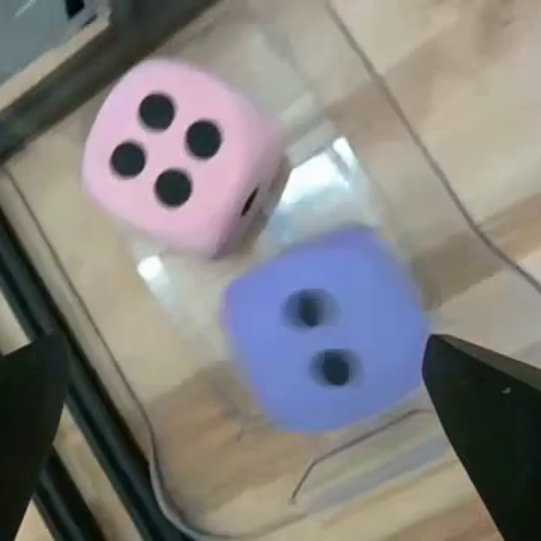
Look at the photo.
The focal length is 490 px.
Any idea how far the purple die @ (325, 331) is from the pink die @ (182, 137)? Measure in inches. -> 4.1
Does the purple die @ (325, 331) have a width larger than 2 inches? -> Yes
